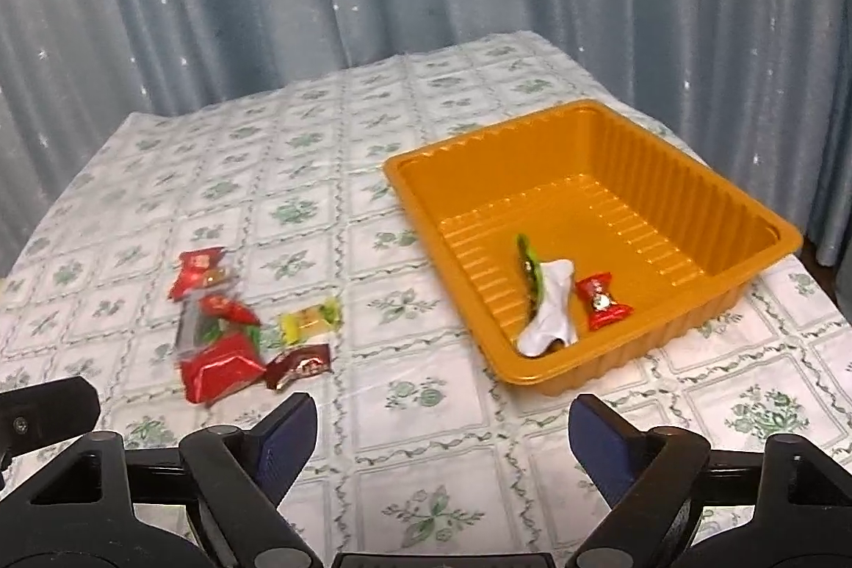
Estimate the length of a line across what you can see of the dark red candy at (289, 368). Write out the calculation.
Actual size ≈ 5.4 cm
Opposite edges: (262, 380), (330, 351)
Size in the image = sqrt((330 - 262)^2 + (380 - 351)^2) = 74 px
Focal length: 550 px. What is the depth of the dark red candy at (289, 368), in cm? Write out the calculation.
Depth = focal length * actual size / size in the image = 550 * 5.4 / 74 = 40.1 cm
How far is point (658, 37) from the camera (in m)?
0.98
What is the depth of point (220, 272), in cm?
46.1
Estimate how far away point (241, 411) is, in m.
0.36
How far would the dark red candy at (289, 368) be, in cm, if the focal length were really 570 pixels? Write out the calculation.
Depth = focal length * actual size / size in the image = 570 * 5.4 / 74 = 41.6 cm
